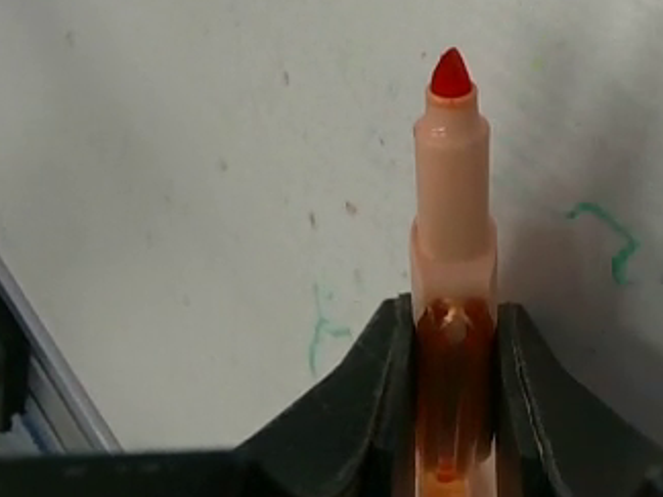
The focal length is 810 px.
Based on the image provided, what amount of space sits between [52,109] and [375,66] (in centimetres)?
17.0

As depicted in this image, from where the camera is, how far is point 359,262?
18.2 cm

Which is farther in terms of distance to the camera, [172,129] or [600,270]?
[172,129]

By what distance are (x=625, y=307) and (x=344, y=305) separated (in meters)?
0.077

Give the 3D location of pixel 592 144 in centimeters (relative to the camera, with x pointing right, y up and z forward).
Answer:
(4.2, 1.7, 12.4)

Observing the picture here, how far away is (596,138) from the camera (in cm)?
12.3

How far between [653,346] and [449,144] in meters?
0.050

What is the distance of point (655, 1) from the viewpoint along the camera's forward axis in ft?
0.354

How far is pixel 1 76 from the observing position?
0.321m

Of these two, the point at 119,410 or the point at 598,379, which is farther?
the point at 119,410

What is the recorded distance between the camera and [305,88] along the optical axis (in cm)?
17.8

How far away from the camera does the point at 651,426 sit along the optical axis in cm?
13.2

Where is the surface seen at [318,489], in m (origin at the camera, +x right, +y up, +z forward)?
(-0.001, -0.020, 0.070)

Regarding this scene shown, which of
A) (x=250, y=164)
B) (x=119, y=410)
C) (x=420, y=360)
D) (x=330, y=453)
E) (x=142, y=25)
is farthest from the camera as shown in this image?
(x=119, y=410)

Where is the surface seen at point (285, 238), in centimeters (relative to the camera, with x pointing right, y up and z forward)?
(-1.1, 0.3, 20.2)

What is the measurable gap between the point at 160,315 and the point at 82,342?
7.9 centimetres

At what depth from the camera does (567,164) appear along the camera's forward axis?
0.129 metres

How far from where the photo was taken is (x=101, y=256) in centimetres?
29.6

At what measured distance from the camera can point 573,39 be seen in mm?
121

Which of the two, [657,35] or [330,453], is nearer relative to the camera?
[330,453]

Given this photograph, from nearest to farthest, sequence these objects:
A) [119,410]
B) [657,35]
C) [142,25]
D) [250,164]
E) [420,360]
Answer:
[657,35] → [420,360] → [250,164] → [142,25] → [119,410]

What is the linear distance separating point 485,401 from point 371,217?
54 mm
